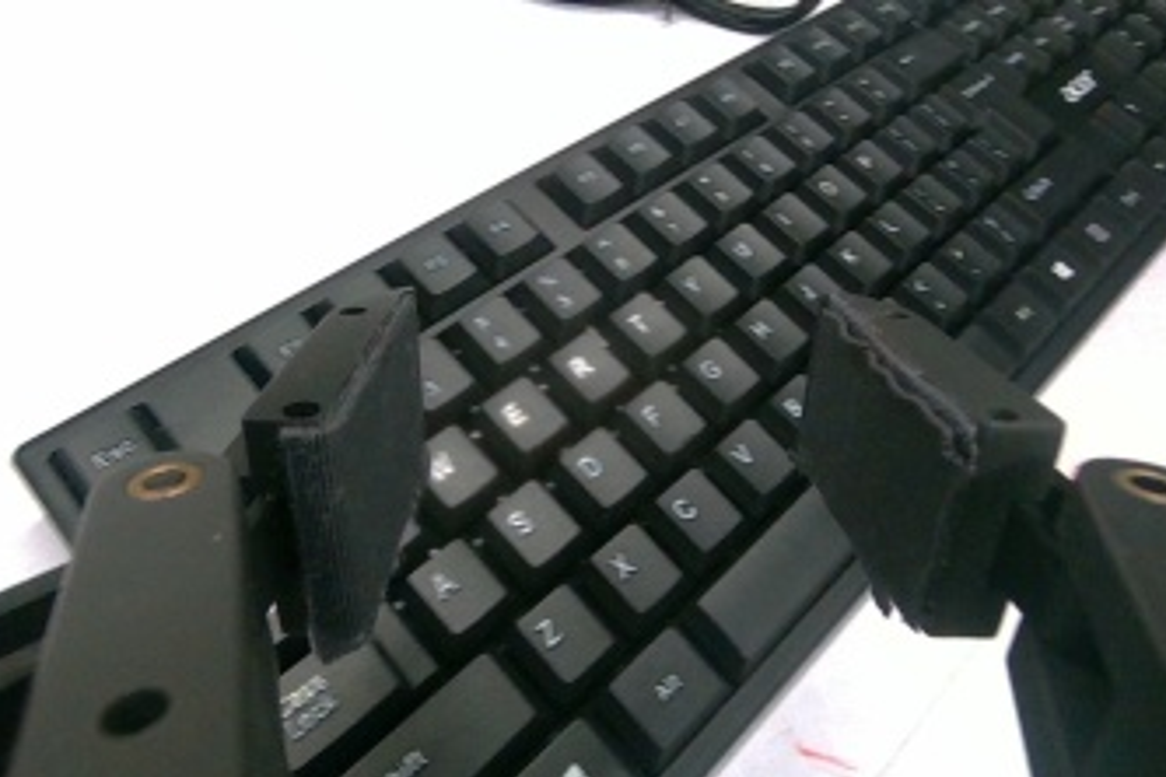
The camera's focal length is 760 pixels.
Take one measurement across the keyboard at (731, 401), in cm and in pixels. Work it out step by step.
Actual size ≈ 13.3 cm
Edge pixels: (587, 138), (846, 610)
Size in pixels = √((846 − 587)² + (610 − 138)²) = 538 px
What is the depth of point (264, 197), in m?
0.199
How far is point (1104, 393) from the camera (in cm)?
21.4
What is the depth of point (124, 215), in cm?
18.9
